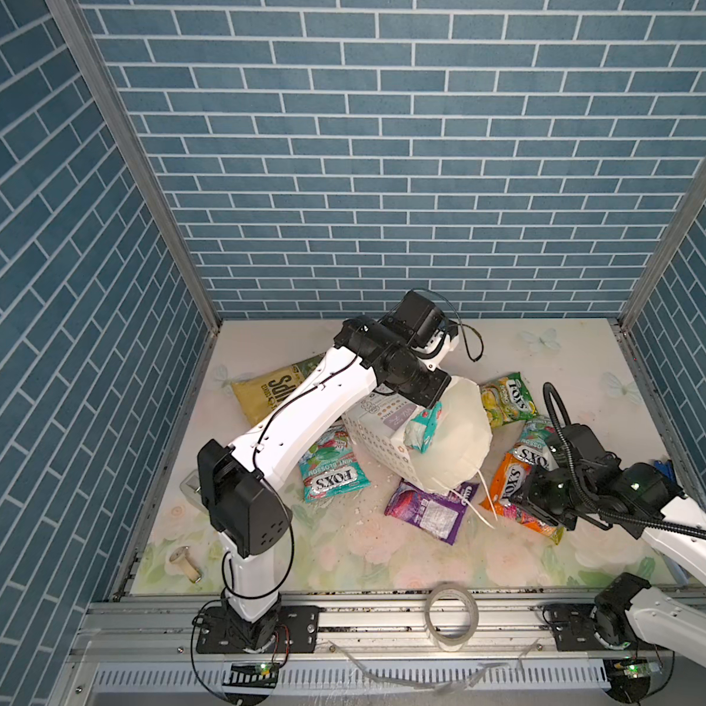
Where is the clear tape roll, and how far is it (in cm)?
(450, 640), 70.5 cm
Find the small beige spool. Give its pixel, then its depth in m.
(181, 556), 0.812 m
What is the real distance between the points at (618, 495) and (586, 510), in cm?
9.9
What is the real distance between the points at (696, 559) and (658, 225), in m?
0.835
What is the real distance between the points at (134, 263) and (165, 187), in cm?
18.9
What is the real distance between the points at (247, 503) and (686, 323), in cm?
103.1
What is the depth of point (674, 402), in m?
1.069
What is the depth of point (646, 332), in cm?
119.8
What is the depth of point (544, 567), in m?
0.826
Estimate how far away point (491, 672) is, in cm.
71.7
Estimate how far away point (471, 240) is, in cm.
106.5
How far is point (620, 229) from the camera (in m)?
1.054
